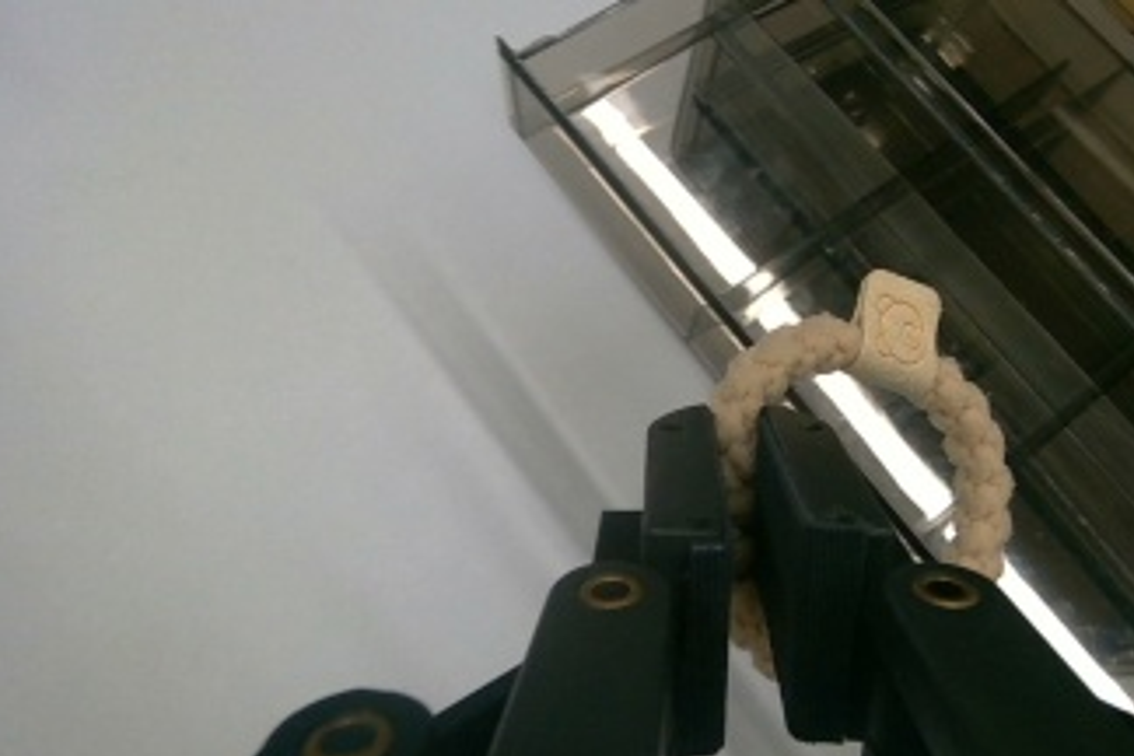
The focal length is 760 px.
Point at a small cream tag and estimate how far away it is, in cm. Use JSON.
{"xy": [897, 316], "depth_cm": 9.7}
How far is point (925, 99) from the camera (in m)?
0.183
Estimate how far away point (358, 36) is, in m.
0.288
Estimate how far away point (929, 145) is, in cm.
18.8
